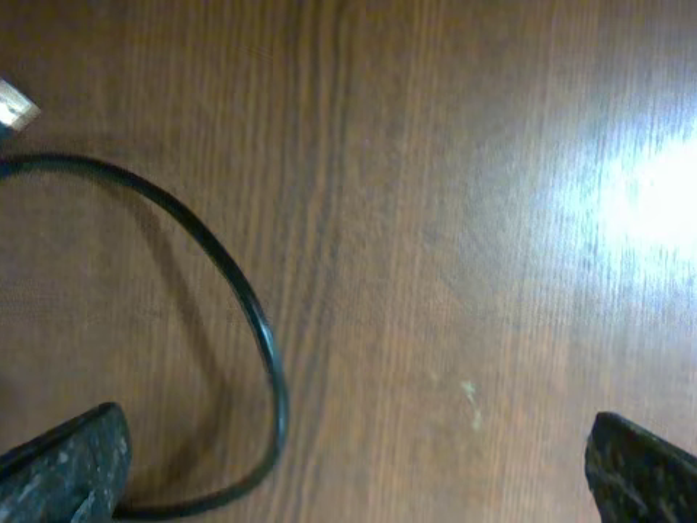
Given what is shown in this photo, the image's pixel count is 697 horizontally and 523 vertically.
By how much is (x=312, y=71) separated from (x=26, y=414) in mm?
176

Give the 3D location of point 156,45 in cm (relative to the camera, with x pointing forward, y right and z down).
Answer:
(18.6, -7.5, -8.5)

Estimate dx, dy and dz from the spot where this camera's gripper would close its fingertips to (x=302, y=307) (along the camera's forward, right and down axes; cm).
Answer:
(9.5, -2.1, -1.6)

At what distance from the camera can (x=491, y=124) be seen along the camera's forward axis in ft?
0.625

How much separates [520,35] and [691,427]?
0.596 ft

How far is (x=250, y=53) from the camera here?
0.614ft

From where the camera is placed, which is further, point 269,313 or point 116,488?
point 269,313

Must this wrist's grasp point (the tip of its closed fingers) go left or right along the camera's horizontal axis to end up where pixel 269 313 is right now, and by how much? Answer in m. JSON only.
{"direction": "left", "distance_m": 0.034}

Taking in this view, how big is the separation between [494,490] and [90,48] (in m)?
0.241

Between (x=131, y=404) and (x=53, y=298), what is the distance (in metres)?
0.052

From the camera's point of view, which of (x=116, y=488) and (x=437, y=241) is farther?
(x=437, y=241)

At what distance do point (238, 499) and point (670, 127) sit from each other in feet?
0.773

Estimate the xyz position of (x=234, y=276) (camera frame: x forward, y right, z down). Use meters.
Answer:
(0.186, -0.044, 0.006)

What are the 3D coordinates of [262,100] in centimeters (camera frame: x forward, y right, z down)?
(18.8, -3.4, -6.4)

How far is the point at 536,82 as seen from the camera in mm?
191

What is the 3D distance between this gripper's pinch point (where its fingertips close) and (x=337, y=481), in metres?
0.111

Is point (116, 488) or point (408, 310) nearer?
point (116, 488)

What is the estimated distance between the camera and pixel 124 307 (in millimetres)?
187

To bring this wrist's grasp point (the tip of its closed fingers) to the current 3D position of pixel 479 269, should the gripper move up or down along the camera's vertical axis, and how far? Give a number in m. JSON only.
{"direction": "up", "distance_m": 0.031}

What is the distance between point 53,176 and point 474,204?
167 mm

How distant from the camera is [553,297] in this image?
0.633 feet

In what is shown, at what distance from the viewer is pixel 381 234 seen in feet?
0.623

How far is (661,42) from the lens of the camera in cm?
19.2

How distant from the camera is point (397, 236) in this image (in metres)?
0.190

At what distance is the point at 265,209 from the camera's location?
188mm
